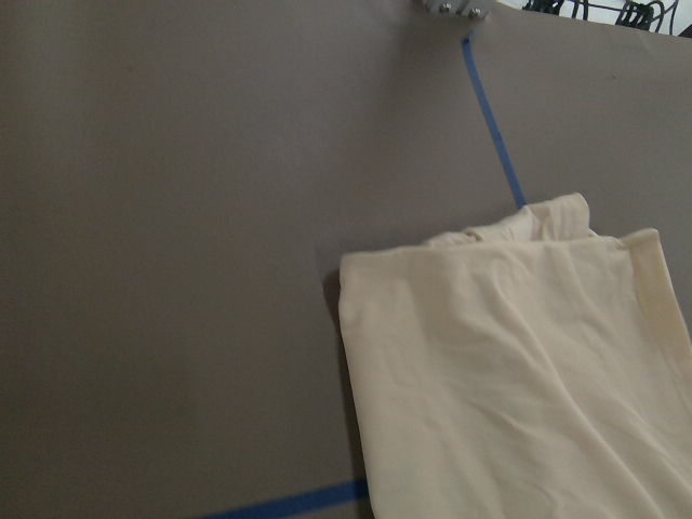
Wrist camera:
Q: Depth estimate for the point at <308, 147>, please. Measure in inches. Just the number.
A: 13.6
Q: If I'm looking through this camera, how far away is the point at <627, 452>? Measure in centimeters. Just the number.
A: 33.3
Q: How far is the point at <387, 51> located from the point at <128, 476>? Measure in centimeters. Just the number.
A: 35.5
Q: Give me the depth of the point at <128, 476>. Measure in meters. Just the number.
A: 0.233
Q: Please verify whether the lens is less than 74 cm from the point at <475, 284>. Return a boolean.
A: true
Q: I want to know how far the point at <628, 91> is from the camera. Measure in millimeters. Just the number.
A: 518
